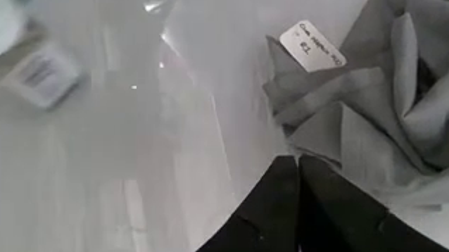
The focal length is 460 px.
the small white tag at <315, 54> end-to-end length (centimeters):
5
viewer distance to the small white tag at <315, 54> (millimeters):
363
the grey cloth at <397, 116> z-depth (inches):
11
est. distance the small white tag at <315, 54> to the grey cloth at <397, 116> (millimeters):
96
